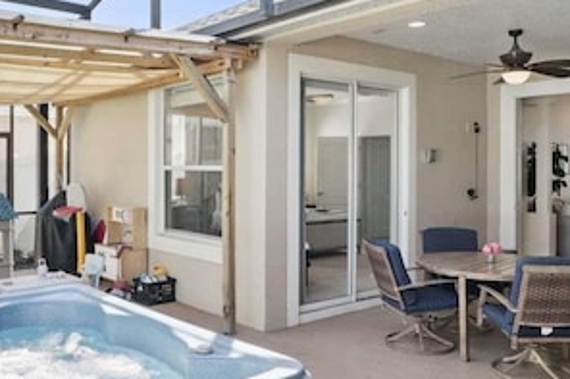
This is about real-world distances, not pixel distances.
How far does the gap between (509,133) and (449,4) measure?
3941mm

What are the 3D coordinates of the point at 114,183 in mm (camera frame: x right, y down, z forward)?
(-2294, -77, 7976)

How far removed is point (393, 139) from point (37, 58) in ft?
13.1

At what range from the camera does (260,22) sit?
5.13 m

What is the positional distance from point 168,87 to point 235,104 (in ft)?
4.68

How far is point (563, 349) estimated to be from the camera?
535 cm

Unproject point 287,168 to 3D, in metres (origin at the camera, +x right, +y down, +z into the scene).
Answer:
(0.00, -0.20, 5.82)

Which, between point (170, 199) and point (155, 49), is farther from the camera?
point (170, 199)

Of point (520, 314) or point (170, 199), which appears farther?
point (170, 199)

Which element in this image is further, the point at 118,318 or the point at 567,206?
the point at 567,206

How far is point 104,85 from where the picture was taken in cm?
701

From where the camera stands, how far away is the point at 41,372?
3.50 meters

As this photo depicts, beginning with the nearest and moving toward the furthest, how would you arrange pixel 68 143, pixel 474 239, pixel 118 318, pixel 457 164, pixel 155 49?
pixel 118 318
pixel 155 49
pixel 474 239
pixel 457 164
pixel 68 143

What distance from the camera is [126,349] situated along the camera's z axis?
378 centimetres

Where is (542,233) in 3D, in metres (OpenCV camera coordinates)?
(3.08, 0.52, 8.12)

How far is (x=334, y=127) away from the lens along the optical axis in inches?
268

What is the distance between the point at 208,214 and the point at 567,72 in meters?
3.62

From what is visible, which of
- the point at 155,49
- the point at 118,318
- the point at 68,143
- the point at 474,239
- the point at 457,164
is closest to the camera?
the point at 118,318

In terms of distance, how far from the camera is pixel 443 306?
16.8ft

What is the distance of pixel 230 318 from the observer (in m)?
5.54

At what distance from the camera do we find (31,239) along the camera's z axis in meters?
9.52

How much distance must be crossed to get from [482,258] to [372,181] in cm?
175

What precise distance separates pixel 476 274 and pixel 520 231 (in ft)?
11.7
